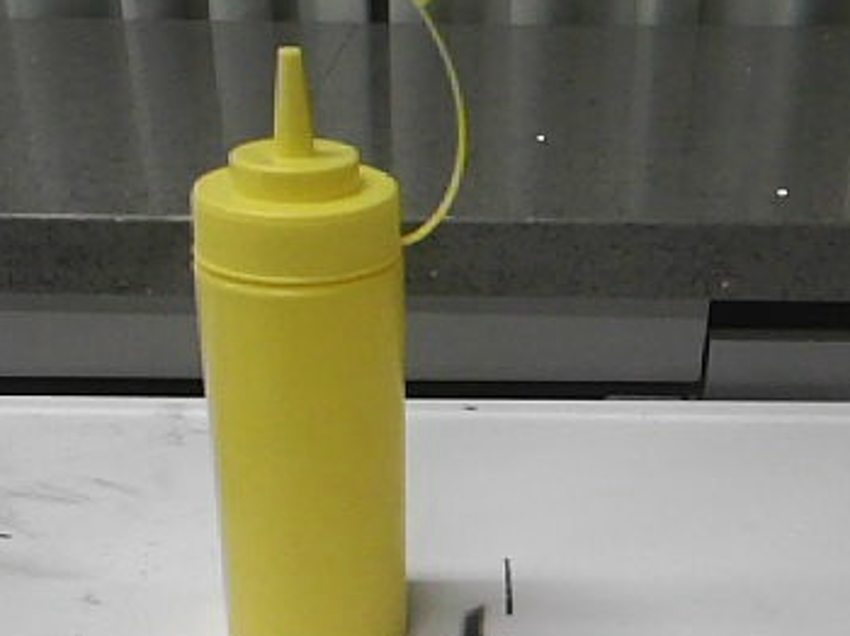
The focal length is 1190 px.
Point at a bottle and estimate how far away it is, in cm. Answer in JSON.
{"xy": [297, 265], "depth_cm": 32.8}
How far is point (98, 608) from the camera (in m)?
0.44
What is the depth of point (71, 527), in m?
0.49
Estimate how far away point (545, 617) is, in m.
0.44
